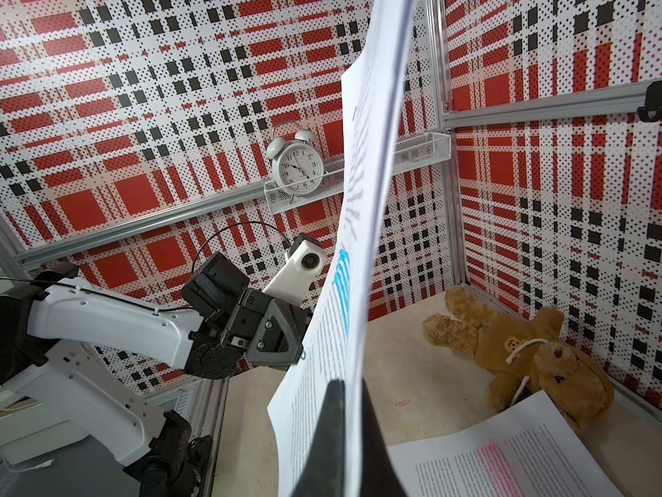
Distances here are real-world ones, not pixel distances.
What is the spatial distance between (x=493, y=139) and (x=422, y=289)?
0.46 metres

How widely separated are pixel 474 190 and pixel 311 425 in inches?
28.84

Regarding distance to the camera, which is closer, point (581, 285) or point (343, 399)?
point (343, 399)

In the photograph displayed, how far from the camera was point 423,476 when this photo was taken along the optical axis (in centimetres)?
44.2

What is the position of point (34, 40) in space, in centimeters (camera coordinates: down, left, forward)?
(-35.1, 53.8, 52.6)

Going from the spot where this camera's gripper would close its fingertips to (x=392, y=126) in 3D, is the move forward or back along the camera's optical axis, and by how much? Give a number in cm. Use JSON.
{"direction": "back", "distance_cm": 2.0}

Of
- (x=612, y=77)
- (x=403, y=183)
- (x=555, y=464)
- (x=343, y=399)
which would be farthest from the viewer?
(x=403, y=183)

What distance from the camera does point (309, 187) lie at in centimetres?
62.9

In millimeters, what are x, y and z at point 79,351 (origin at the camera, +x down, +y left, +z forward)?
(134, 351, 409)

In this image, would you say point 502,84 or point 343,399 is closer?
point 343,399

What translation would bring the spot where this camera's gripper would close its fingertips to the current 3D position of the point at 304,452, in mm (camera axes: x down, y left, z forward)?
(36, 17, 31)

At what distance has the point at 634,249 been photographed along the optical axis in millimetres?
409

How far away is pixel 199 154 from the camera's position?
0.64 m

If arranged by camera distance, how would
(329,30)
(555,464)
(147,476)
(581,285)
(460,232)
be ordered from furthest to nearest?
(460,232) > (329,30) > (581,285) > (147,476) > (555,464)

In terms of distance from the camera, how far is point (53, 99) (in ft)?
1.83

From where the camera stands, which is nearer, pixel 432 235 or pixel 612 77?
pixel 612 77

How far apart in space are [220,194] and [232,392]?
1.504ft

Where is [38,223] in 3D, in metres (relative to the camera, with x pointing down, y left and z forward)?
(-0.050, 0.619, 0.620)

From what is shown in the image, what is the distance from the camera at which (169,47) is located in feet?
1.87

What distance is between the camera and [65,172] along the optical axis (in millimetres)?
600

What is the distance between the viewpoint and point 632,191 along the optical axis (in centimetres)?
38.8

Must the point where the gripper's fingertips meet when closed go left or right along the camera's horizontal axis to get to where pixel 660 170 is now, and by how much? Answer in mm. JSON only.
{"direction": "right", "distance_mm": 437}

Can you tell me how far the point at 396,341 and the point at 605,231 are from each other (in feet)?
1.53

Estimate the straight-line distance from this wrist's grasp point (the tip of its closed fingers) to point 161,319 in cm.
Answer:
35.5

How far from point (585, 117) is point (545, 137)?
0.07 meters

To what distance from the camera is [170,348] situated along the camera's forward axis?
371 millimetres
